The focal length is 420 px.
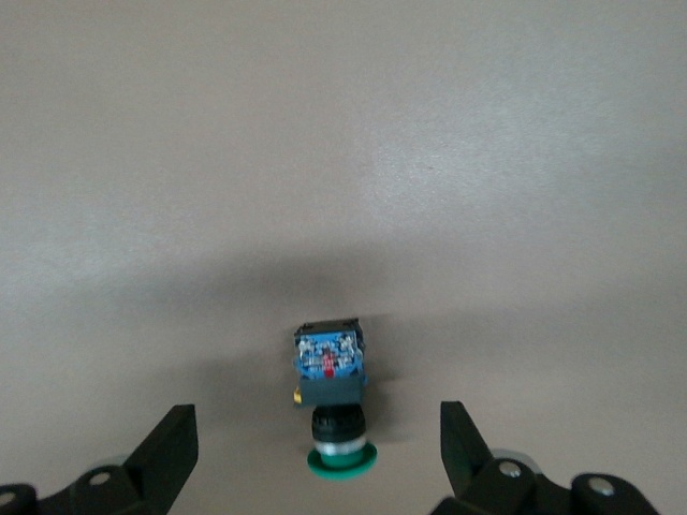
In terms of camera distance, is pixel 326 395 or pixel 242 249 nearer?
pixel 326 395

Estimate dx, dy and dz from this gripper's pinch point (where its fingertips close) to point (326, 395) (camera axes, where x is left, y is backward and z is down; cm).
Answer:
(-0.1, -5.2, 1.1)

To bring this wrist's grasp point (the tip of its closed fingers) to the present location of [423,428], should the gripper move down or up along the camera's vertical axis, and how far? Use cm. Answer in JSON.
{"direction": "down", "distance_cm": 4.0}

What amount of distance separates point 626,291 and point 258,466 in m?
0.236

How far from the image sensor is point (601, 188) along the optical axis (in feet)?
0.722

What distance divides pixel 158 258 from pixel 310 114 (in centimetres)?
12.2

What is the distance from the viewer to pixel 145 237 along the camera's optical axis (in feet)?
0.799

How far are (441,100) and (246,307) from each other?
0.159 meters

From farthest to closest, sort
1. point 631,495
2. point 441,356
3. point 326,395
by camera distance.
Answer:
point 441,356 > point 326,395 > point 631,495

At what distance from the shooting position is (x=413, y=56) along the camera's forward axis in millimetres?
221

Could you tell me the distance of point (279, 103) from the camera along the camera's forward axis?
22.9 cm

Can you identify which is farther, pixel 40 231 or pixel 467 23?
pixel 40 231

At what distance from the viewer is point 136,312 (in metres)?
0.249

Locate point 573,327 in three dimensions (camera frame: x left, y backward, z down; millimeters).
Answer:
(-126, -229, 38)

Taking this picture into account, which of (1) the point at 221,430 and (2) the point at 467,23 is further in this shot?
(1) the point at 221,430

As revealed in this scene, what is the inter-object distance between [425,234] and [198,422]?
0.583ft

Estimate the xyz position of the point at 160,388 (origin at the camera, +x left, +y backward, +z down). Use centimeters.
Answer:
(11.4, -25.3, 8.0)

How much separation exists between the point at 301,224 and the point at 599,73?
0.177 m

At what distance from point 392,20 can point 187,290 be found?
7.44 inches

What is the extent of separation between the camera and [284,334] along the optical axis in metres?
0.243

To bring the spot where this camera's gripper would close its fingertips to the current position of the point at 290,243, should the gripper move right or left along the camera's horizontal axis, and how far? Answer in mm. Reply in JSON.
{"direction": "left", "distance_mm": 21}

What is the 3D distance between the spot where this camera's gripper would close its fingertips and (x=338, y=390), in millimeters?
53

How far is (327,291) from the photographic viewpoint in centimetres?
23.9

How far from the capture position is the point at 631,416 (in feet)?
0.759

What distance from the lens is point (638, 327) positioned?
0.742 feet

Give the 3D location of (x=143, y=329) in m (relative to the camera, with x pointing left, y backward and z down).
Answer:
(0.123, -0.250, 0.043)

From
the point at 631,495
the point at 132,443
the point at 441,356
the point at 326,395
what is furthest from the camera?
the point at 132,443
